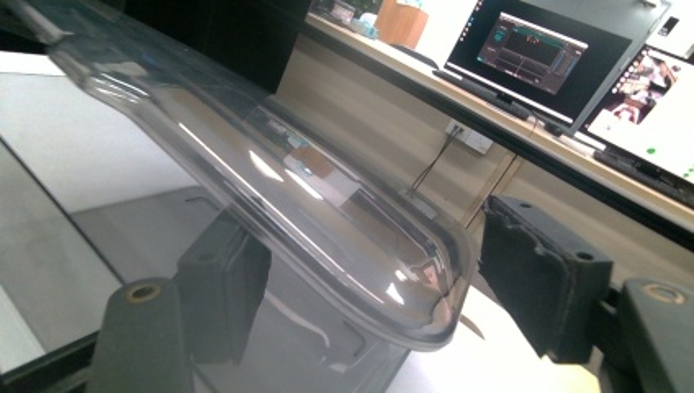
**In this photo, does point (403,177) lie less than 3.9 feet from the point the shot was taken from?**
Nope

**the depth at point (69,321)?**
Roughly 0.6 feet

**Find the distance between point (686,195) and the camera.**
Roughly 4.0 feet

